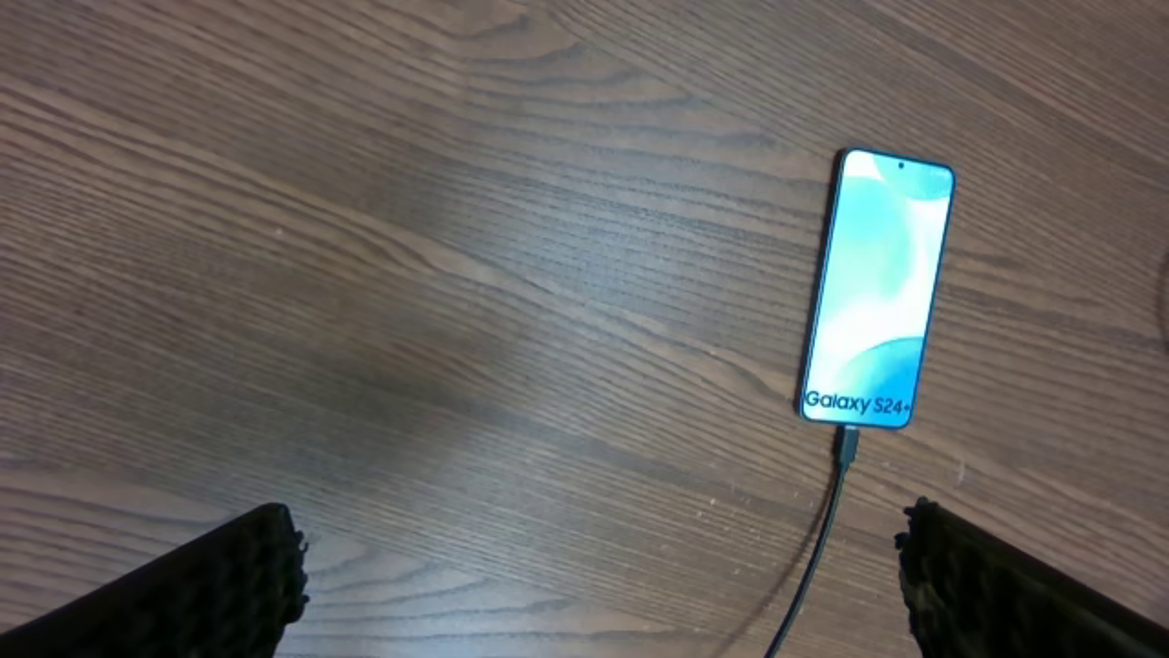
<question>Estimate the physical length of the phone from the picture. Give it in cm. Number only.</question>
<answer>15.6</answer>
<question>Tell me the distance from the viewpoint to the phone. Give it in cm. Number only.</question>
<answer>33.7</answer>
